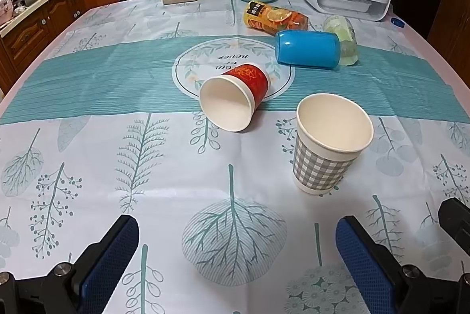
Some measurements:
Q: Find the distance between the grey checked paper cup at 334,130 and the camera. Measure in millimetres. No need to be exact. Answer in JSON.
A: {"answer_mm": 234}
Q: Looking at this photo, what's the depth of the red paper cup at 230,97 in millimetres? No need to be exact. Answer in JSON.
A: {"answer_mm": 282}
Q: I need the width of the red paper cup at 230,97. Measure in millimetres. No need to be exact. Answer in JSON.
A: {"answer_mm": 65}
